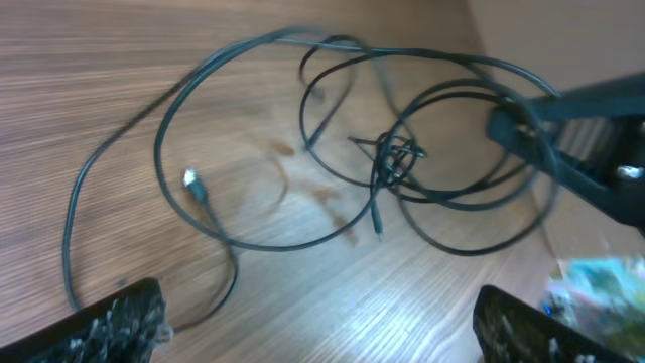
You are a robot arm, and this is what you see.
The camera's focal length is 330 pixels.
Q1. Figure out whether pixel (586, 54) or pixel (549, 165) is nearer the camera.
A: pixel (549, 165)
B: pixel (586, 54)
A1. A

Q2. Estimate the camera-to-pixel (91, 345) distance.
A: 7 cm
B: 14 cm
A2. A

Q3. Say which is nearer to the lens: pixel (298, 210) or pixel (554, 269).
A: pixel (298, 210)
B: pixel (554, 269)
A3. A

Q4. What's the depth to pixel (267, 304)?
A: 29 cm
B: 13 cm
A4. A

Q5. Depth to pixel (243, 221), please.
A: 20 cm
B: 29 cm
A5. B

